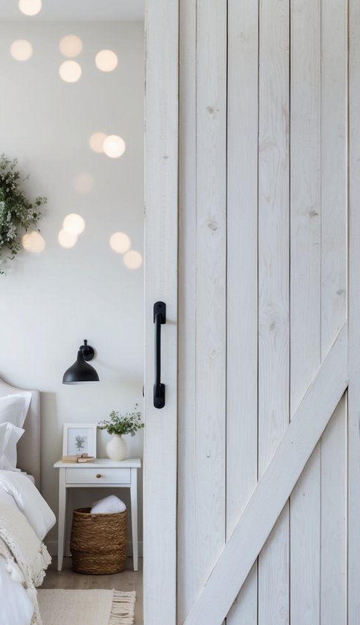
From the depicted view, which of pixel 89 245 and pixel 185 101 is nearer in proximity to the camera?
pixel 185 101

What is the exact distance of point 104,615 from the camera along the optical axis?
11.6 ft

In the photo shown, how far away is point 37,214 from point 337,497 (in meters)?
2.59

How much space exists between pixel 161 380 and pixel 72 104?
8.08 ft

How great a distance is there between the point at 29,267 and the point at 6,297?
207mm

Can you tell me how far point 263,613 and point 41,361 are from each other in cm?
231

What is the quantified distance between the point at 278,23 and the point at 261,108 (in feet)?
0.88

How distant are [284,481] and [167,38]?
1.41 m

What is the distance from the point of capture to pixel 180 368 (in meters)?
2.54

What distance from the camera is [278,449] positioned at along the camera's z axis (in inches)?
99.6

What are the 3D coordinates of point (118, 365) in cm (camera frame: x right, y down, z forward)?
(-34, 29, 452)

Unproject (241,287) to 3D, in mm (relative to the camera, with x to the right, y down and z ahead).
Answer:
(192, -78, 2537)

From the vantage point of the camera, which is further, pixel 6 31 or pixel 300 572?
pixel 6 31

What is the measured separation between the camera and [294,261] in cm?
253

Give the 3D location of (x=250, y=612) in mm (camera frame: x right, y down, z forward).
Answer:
(216, 915, 2541)

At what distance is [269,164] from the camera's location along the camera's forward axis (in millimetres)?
2533

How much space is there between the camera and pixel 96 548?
13.7 feet

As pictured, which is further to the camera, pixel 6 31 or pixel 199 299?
pixel 6 31

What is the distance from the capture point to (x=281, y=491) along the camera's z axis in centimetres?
253

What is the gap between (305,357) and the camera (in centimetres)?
254

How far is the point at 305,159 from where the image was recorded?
8.29ft
